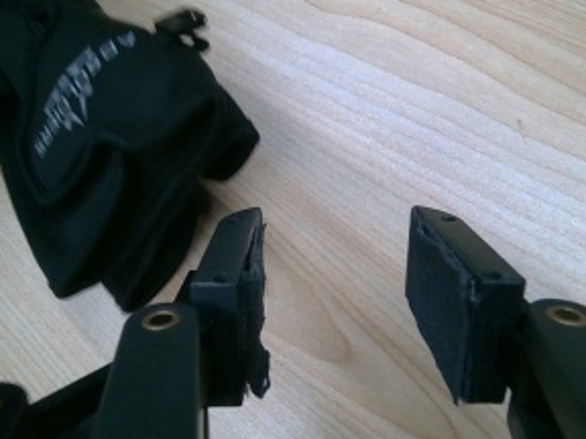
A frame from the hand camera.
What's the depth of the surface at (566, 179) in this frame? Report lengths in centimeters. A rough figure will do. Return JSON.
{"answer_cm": 15}
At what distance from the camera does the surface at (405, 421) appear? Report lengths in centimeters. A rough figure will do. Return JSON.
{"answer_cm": 14}
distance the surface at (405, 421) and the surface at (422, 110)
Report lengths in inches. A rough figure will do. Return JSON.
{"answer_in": 4}
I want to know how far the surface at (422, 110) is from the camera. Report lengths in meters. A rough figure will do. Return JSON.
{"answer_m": 0.17}
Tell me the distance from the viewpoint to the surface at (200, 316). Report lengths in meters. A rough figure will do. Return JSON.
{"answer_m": 0.07}
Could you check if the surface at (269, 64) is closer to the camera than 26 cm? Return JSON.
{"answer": true}
